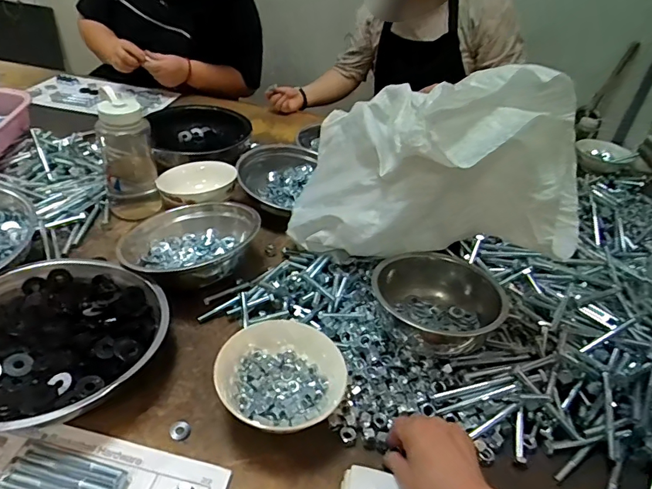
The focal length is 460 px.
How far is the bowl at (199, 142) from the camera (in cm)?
102.8
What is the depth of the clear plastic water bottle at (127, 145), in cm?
80.9
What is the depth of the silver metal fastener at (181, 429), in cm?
51.4
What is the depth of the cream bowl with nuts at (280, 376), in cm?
54.1
